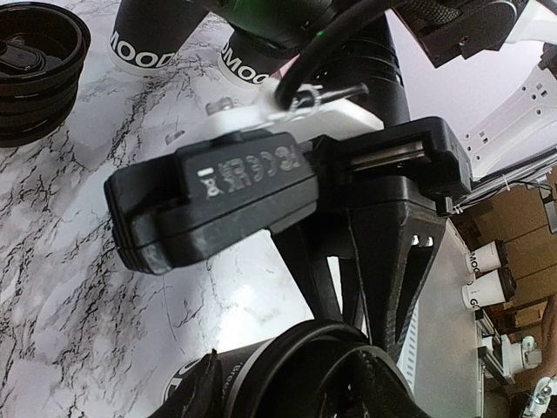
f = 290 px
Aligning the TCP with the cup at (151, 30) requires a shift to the left.
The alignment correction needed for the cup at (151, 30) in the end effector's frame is 105 mm left and 142 mm up.
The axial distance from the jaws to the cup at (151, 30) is 164 mm.
